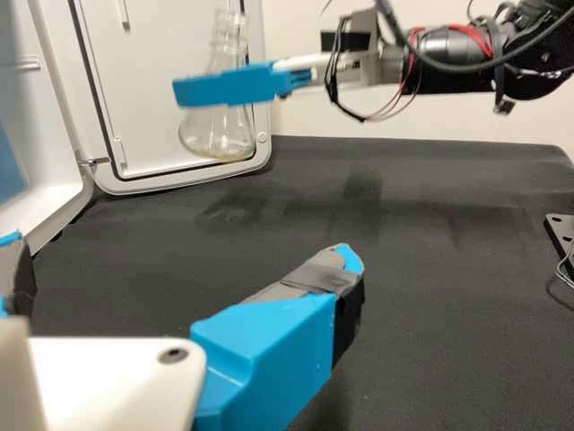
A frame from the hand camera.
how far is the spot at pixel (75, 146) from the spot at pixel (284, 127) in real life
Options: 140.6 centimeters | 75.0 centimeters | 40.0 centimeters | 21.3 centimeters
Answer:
40.0 centimeters
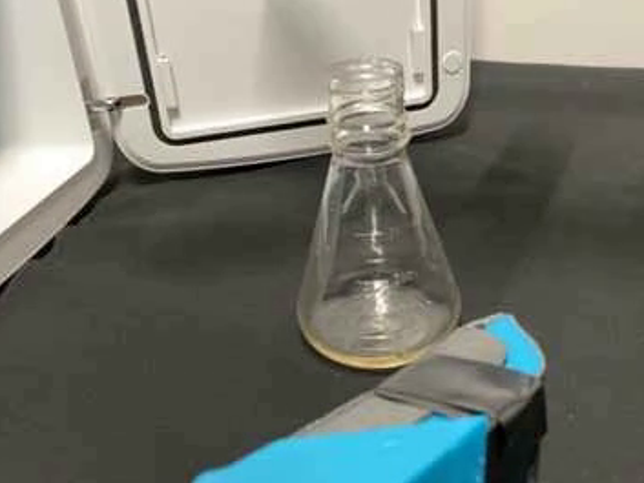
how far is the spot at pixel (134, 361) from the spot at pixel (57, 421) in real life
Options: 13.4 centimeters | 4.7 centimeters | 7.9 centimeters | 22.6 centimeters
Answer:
4.7 centimeters
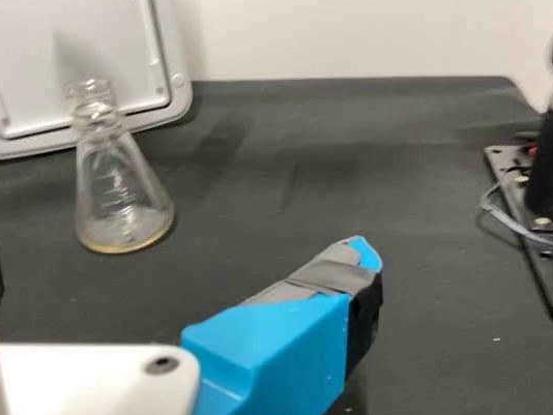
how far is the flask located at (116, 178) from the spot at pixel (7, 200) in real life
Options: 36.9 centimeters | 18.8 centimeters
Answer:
18.8 centimeters
